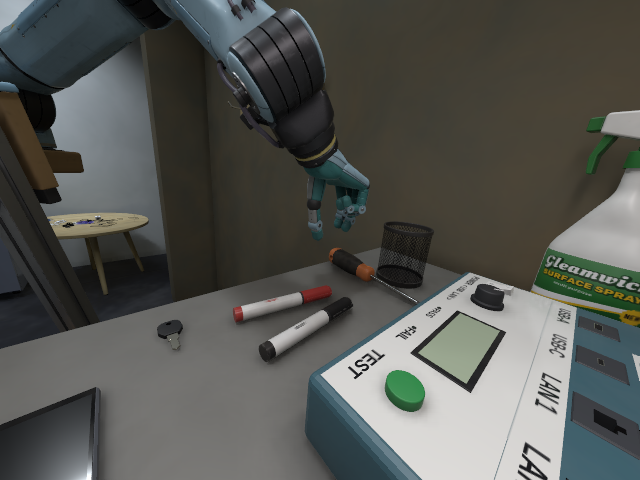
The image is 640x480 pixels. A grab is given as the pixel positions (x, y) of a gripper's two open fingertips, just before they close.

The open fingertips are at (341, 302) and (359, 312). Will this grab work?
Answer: No

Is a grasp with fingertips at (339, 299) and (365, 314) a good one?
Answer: No

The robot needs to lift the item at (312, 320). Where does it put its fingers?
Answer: [[293, 319], [328, 342]]

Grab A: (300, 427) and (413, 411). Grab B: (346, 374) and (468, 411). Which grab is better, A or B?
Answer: B

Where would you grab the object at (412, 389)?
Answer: [[368, 374], [445, 412]]

